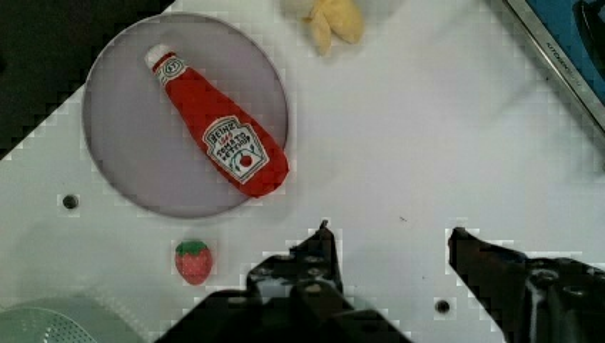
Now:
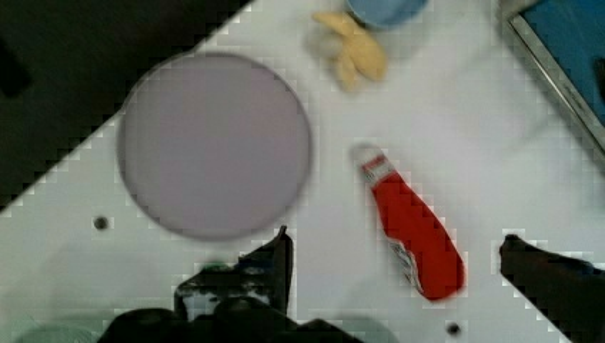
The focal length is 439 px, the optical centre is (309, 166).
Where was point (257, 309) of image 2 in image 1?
on the gripper
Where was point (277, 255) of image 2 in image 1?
on the gripper
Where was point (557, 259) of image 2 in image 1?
on the gripper
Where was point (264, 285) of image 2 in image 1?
on the gripper
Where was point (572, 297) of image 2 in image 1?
on the gripper
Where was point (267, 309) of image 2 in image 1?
on the gripper
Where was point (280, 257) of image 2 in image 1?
on the gripper
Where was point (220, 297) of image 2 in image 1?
on the gripper
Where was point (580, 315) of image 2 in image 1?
on the gripper
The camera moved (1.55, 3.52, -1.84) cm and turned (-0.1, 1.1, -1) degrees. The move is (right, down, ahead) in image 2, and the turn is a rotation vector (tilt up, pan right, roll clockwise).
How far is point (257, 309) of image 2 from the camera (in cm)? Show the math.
Same point in image 1: it moves with the camera, so can't triangulate
Estimated depth: about 9.8 cm
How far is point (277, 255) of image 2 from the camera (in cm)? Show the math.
Same point in image 1: it moves with the camera, so can't triangulate
Estimated depth: about 13.5 cm
